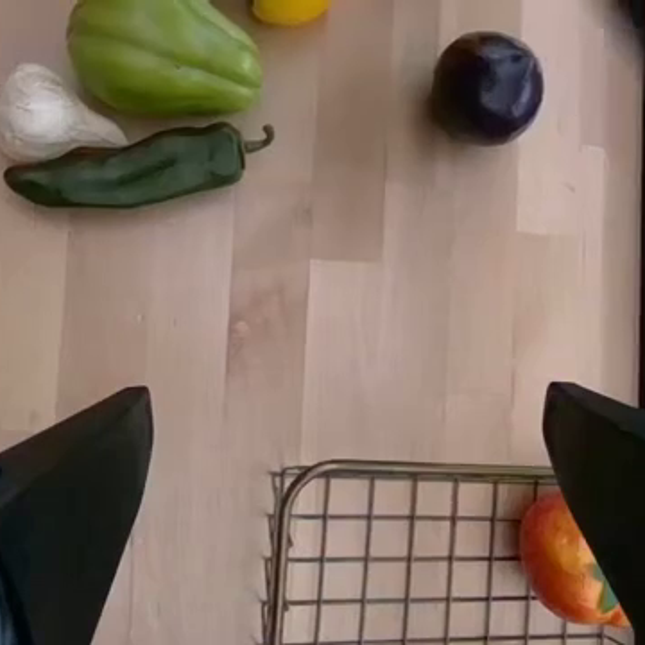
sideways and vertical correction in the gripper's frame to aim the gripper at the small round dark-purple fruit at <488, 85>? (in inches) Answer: It's 4.1 inches to the right and 2.6 inches up.
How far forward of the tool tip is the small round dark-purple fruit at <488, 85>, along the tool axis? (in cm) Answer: Something like 27.3 centimeters.
